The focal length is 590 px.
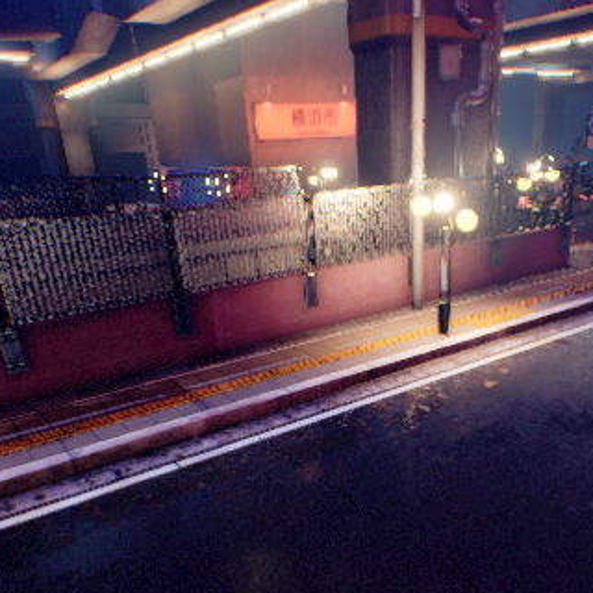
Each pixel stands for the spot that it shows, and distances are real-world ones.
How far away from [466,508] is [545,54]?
46.8m

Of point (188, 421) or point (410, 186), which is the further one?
point (410, 186)

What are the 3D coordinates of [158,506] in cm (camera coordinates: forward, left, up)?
(564, 135, -209)

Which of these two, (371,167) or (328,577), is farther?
(371,167)

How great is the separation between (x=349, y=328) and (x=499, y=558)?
6240 mm

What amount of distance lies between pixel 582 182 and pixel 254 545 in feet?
71.9

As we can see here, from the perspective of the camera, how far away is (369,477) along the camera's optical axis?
5.84m

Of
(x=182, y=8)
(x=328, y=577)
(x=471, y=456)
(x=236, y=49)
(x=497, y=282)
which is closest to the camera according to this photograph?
(x=328, y=577)

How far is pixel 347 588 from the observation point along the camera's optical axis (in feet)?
13.9

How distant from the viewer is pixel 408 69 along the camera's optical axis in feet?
41.3

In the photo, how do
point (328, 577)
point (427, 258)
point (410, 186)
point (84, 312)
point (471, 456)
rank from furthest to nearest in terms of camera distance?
point (427, 258) → point (410, 186) → point (84, 312) → point (471, 456) → point (328, 577)

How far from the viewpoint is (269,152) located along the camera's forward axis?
30.6 metres

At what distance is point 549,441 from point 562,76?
60.7 meters

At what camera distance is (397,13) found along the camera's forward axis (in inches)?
482

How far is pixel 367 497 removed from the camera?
5.47 metres

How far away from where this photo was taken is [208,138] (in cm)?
3368

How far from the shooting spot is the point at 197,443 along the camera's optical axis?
691cm

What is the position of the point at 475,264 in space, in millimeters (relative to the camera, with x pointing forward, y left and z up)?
(12302, -3700, 564)

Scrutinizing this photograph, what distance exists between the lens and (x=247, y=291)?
9.62m

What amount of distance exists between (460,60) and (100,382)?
386 inches

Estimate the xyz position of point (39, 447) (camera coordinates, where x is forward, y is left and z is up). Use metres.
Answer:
(6.71, 2.89, -1.76)

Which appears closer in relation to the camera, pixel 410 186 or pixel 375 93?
pixel 410 186

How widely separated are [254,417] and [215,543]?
2611mm
